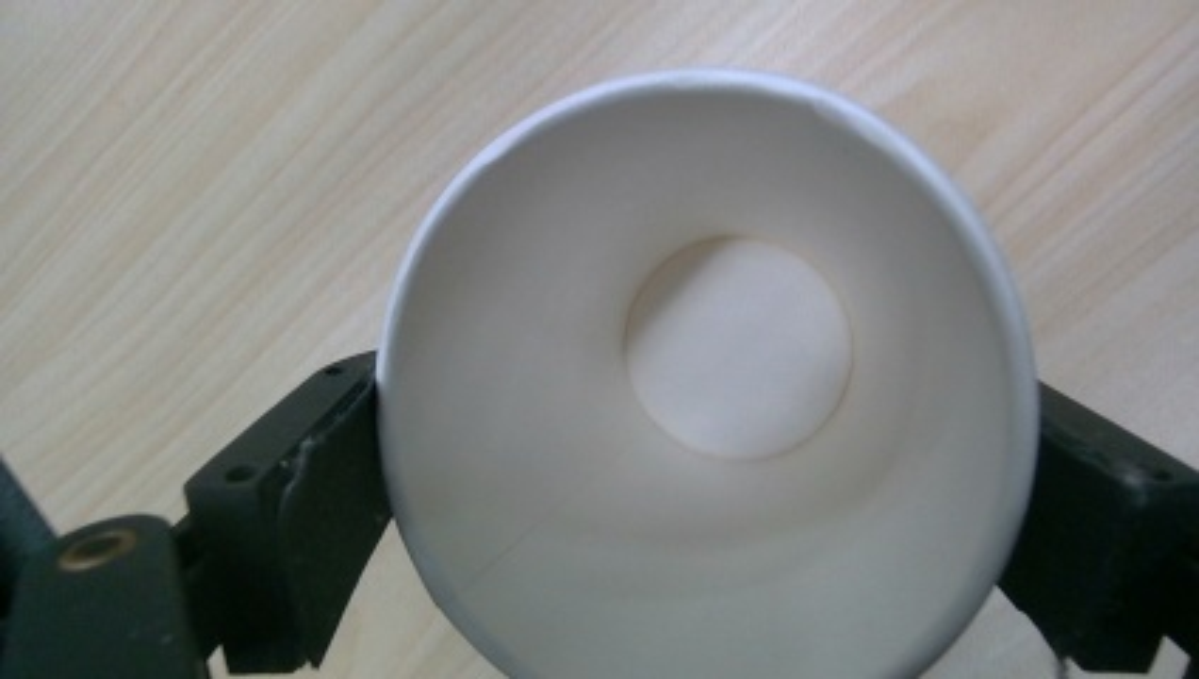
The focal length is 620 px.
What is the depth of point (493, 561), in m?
0.088
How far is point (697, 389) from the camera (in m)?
0.139
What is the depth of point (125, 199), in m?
0.190
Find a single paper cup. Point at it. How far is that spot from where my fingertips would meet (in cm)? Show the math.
Where the fingertips would meet: at (652, 380), depth ≈ 11.4 cm
Single paper cup: at (708, 383), depth ≈ 13.9 cm
Ahead = object depth − fingertip depth = 13.9 − 11.4 = 2.5 cm
Right of the fingertips ≈ 1.5 cm
Down from the fingertips ≈ 0.2 cm
Straight-line distance = √(ahead² + right² + down²) = √(2.5² + 1.5² + 0.2²) = 2.9 cm
